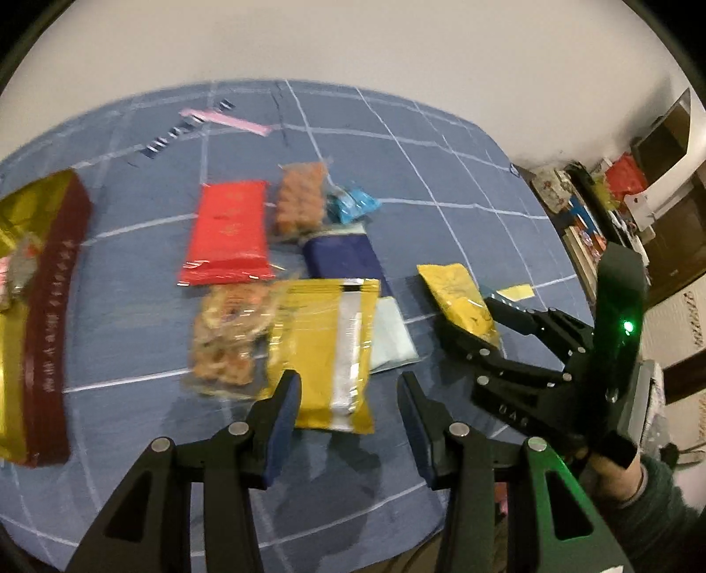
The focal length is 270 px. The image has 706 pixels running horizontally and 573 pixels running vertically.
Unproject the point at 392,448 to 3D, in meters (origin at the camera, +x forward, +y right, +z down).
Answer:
(0.171, 0.031, 0.102)

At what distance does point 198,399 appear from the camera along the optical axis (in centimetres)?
14.5

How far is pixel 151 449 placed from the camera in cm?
5.5

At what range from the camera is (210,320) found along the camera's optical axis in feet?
0.489

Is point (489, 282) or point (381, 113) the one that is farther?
point (381, 113)

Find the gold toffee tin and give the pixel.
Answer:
(30, 317)

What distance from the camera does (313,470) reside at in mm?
150

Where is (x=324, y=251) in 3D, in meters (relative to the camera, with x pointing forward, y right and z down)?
(0.199, -0.018, -0.039)

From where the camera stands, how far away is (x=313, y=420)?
0.139 m

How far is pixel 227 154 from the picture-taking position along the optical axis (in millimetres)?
226

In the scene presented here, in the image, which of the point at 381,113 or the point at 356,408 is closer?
the point at 356,408

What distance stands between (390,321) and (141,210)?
9.14 inches

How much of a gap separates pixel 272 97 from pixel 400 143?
0.196m

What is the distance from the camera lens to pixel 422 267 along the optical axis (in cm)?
22.0

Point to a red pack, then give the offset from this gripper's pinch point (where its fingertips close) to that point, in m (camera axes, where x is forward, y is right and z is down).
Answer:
[227, 232], offset (0.040, -0.083, -0.084)

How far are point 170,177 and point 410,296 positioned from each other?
251 millimetres

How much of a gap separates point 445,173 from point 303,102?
22.5 centimetres

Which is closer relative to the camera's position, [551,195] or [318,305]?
[318,305]

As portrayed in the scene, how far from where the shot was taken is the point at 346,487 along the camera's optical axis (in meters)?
0.150
